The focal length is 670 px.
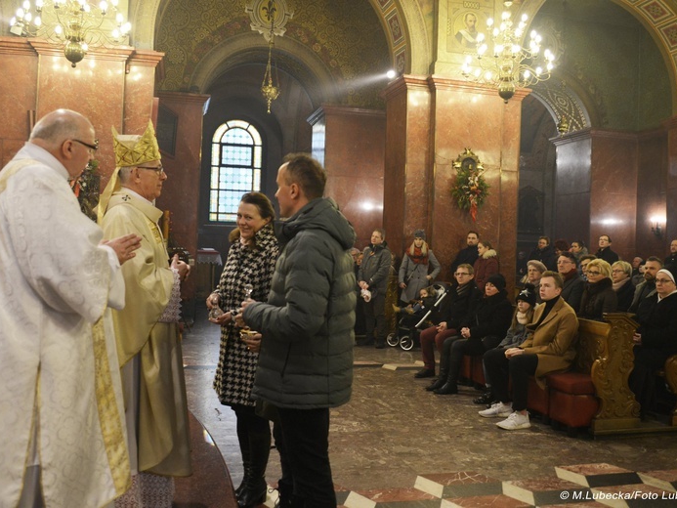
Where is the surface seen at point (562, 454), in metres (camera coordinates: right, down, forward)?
(1.71, 1.53, 5.08)

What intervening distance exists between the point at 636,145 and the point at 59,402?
17.0 meters

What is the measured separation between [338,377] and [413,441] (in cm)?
278

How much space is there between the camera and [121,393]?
2794 millimetres

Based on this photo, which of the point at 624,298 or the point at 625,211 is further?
the point at 625,211

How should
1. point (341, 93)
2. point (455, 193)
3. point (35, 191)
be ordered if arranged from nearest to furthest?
point (35, 191) < point (455, 193) < point (341, 93)

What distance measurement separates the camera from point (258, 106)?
932 inches

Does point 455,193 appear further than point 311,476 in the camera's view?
Yes

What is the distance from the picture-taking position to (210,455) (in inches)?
176

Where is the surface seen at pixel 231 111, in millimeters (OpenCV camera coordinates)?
(-3825, -5061, 23748)

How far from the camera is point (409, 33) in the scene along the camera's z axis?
1142 centimetres

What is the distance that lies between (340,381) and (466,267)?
199 inches

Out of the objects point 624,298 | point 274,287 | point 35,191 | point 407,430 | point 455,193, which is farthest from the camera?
point 455,193

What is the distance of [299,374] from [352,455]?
239 cm

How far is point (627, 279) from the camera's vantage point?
7.31m

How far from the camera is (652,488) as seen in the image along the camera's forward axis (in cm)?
433

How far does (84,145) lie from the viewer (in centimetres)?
266

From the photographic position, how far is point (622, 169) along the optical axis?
1681 centimetres

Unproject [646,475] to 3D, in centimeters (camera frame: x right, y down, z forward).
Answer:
(213, 153, 460)

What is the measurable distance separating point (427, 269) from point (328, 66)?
698cm

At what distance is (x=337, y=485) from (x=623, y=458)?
2.27m

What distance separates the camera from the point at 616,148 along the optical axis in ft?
55.0

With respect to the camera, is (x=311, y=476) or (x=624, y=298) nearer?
(x=311, y=476)
